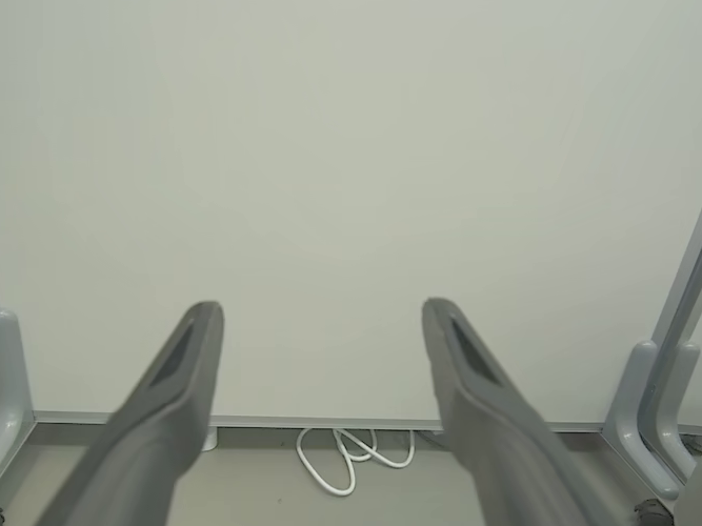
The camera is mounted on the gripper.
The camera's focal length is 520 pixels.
### how far away is the point at (87, 29) from the camera in this shot
I need it in centimetres. Number only.
56.8

### how far away is the point at (321, 479) from the camera in this shot
I need it in centimetres. Number only.
79.0

### how far away is the point at (194, 206) from the camera in this shot
I need it in centimetres. Number only.
65.6

### how far away is the point at (600, 165) from the camera in this shot
I need it in centimetres. Number only.
69.9

### how far away is the point at (216, 188) from the camera in this shot
I need it in centimetres. Number only.
65.1

### how far away is the point at (658, 337) from the camera in this shot
I need it in centimetres. Number only.
82.1

